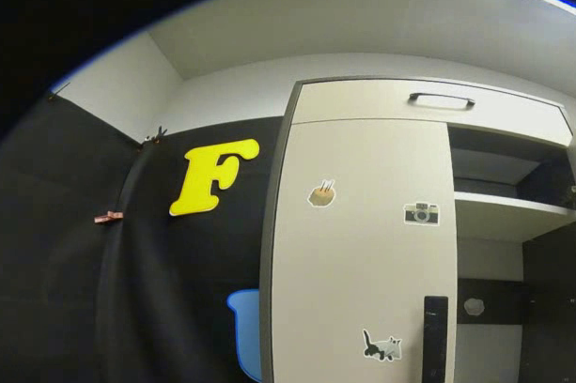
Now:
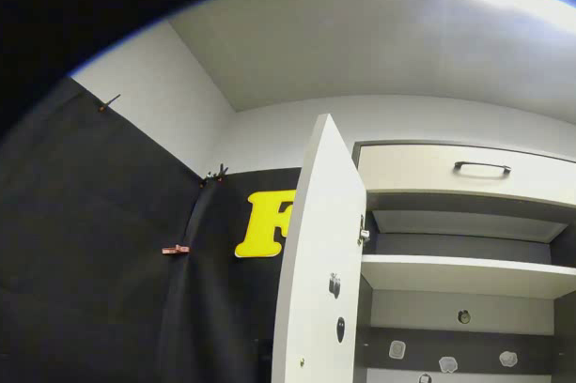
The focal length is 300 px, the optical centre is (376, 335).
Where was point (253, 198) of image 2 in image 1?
[190, 155]
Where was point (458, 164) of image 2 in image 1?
[414, 95]
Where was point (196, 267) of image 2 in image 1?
[131, 232]
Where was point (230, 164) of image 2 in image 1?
[169, 125]
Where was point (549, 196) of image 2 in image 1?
[518, 131]
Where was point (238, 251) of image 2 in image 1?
[172, 209]
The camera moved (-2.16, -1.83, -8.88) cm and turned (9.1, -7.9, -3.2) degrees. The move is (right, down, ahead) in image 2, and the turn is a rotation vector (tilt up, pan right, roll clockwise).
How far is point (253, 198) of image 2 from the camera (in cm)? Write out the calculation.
In image 1: (190, 155)
Lens distortion: too large to triangulate
Depth ≈ 98.0 cm
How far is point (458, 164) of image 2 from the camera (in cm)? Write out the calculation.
In image 1: (414, 95)
Lens distortion: too large to triangulate
Depth ≈ 51.8 cm
